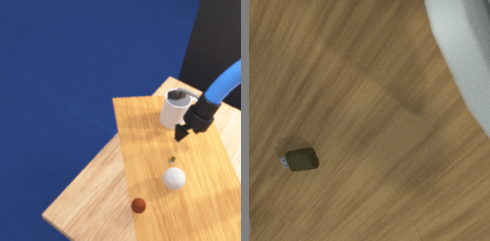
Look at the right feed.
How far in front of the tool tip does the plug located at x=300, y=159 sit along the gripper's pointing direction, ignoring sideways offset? 0.07 metres.
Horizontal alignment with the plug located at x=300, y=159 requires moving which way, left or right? Left.
